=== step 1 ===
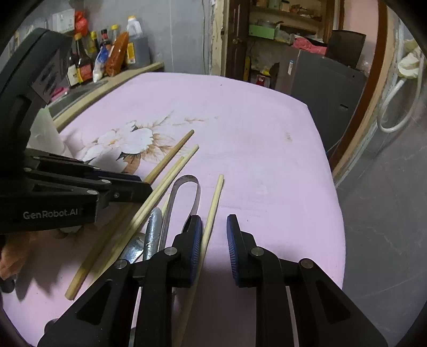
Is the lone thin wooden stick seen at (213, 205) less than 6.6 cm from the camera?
no
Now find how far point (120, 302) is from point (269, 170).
approximately 16.4 cm
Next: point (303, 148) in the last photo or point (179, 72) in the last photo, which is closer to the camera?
point (303, 148) in the last photo
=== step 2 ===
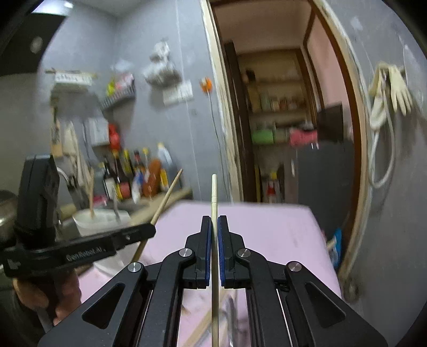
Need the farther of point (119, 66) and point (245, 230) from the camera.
point (119, 66)
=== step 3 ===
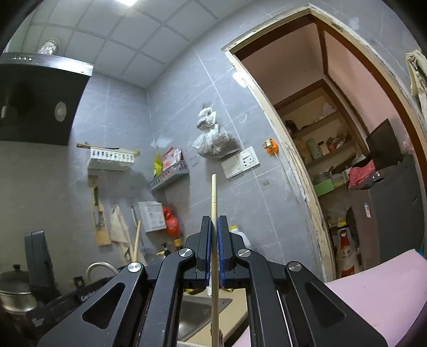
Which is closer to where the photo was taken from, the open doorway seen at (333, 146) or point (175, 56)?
point (175, 56)
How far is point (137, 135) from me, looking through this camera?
approximately 102.6 cm
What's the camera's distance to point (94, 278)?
approximately 47.7 cm
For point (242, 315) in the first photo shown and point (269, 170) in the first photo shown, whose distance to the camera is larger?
point (269, 170) in the first photo shown
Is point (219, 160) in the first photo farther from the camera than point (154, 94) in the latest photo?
no
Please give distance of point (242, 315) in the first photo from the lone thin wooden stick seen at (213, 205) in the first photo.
approximately 9.0 cm
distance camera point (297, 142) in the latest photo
approximately 173.3 cm
